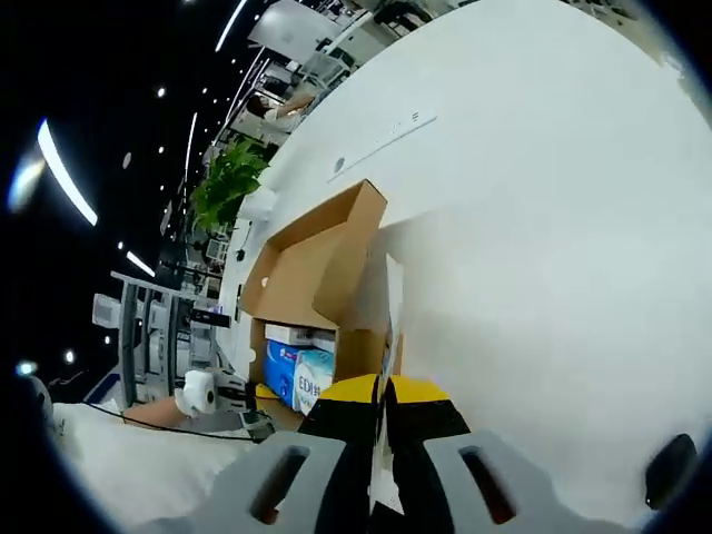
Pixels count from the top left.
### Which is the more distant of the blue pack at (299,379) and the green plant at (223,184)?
Probably the green plant.

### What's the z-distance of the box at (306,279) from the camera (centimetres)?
Depth: 30.2 cm.

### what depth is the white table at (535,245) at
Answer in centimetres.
16.8 cm.

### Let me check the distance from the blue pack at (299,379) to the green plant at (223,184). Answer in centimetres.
I get 66.1 cm.

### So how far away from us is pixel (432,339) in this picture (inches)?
Approximately 8.8 in.

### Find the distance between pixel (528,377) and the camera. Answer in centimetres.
Somewhere near 14.5 cm.

